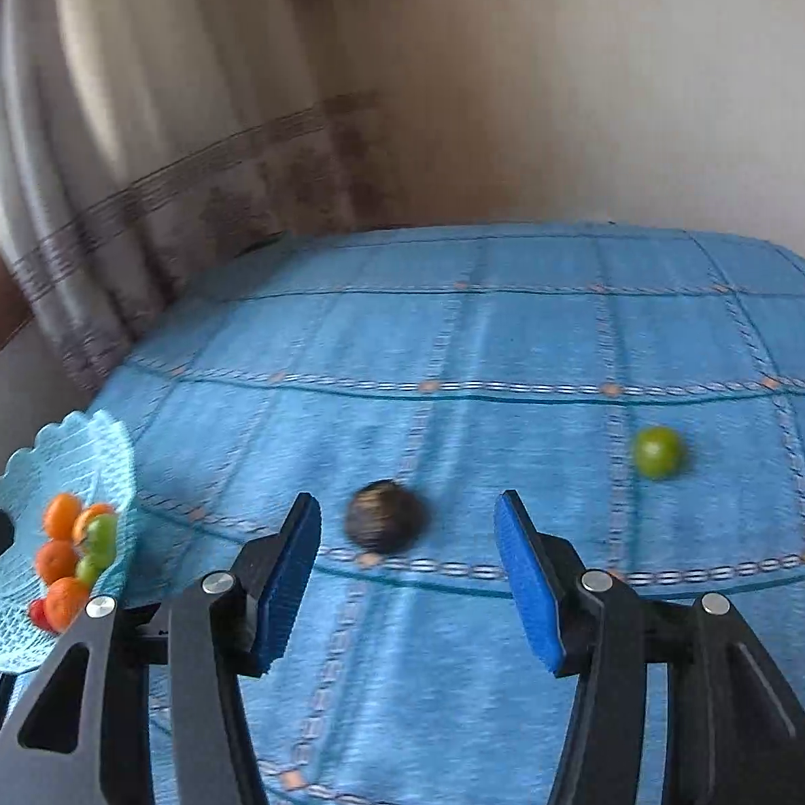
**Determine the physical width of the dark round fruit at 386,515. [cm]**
Roughly 3.9 cm.

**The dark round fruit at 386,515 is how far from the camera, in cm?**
Roughly 20.4 cm.

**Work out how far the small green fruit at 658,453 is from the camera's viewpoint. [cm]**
Roughly 19.2 cm.

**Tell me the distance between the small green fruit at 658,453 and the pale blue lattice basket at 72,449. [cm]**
Roughly 41.9 cm.

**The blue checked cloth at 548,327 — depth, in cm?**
Roughly 31.0 cm.

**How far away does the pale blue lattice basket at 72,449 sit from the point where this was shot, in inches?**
Roughly 10.4 in.

